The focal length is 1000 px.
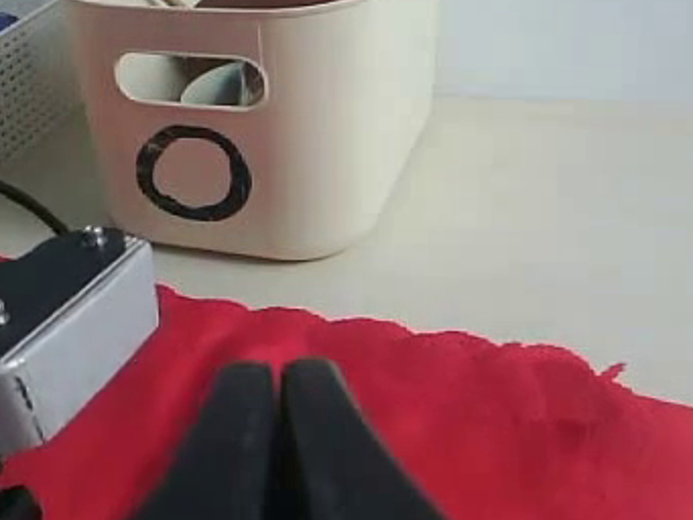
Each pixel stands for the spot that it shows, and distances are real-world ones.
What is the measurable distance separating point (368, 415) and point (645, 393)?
0.372ft

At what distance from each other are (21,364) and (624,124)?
501mm

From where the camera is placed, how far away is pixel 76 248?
0.734 ft

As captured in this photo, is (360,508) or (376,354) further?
(376,354)

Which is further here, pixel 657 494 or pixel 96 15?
pixel 96 15

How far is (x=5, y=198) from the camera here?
576 mm

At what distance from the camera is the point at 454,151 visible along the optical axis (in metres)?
0.602

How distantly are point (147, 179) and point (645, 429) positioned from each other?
258 millimetres

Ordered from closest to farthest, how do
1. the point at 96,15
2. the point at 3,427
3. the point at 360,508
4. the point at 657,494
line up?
the point at 360,508 → the point at 3,427 → the point at 657,494 → the point at 96,15

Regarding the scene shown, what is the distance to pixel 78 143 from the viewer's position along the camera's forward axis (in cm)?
63.1

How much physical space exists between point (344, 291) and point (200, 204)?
85 mm

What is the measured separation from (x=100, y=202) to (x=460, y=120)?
0.231 meters

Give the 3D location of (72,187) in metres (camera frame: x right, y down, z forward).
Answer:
(-0.163, -0.042, 0.583)

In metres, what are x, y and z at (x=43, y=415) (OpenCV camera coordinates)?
(-0.059, 0.030, 0.196)

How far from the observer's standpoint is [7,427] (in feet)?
0.637

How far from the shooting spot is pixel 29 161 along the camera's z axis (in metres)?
0.612

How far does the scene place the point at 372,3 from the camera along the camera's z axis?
44.3 centimetres

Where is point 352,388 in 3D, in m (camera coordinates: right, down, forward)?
(0.002, 0.051, 0.409)

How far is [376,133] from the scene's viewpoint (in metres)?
0.494

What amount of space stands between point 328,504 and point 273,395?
2.2cm

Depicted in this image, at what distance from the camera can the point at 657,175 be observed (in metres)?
0.569

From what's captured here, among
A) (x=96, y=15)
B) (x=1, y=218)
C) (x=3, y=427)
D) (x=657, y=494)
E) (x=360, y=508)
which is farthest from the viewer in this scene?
(x=1, y=218)
